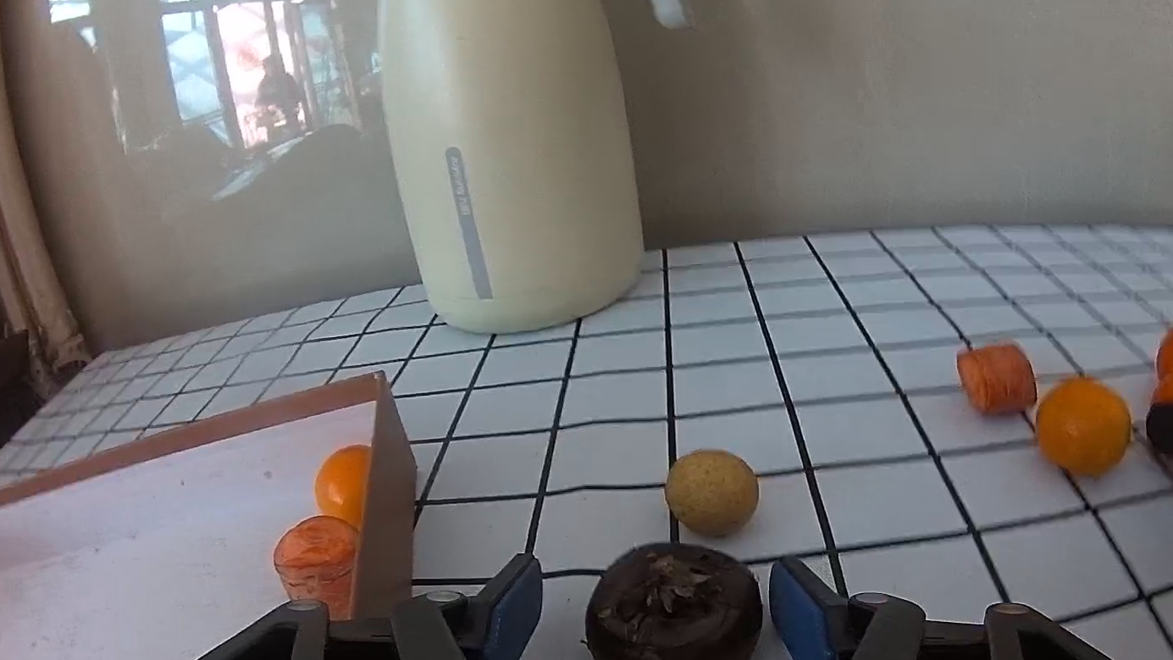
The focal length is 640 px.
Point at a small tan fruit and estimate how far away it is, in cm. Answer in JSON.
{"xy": [711, 493], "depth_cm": 18.7}
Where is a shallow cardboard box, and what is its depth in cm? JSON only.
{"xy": [195, 510], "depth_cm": 21.5}
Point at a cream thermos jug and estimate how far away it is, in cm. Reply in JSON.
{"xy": [512, 112], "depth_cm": 27.5}
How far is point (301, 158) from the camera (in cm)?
41.2
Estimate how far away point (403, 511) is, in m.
0.205
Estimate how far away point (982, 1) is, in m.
0.344
